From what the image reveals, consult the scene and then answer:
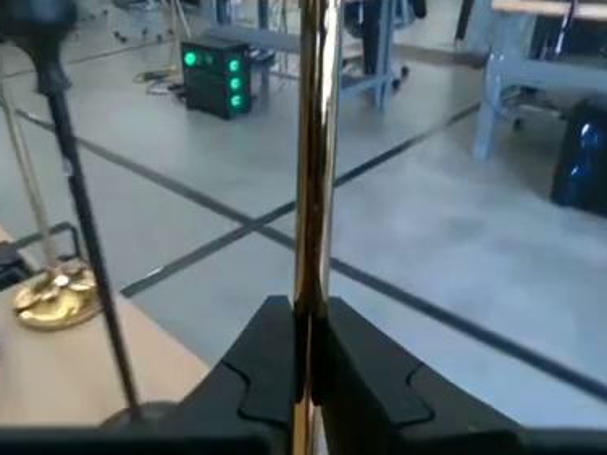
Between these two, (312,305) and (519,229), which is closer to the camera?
(312,305)

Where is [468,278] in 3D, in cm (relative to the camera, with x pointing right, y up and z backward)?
(61.4, -19.1, -202.3)

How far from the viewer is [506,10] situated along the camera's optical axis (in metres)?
2.523

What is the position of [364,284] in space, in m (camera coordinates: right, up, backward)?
(0.221, -0.214, -1.989)

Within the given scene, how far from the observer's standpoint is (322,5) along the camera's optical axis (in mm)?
80

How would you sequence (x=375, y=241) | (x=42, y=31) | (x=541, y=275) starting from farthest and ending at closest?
(x=375, y=241) → (x=541, y=275) → (x=42, y=31)

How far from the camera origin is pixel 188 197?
2605 millimetres

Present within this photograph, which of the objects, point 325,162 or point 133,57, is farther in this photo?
point 133,57

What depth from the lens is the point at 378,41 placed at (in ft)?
11.577

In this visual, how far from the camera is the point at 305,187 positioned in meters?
0.090

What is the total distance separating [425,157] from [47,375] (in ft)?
9.323

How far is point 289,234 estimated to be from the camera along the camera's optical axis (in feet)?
7.531

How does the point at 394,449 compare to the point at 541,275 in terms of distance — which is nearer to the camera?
the point at 394,449

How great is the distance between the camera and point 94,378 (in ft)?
0.990

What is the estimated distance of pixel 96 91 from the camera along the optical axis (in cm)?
422.4

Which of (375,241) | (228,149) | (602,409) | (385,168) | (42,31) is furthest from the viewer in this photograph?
(228,149)

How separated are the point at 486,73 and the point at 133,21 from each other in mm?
4281

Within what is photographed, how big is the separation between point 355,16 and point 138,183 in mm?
1816

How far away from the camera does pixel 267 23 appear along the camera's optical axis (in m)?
3.942

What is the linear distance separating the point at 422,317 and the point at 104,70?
411.4 cm

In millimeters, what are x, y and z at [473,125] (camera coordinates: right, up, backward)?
(1062, 646, -3404)

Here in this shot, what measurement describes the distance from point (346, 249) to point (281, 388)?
2.135 meters

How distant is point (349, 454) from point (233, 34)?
154.10 inches
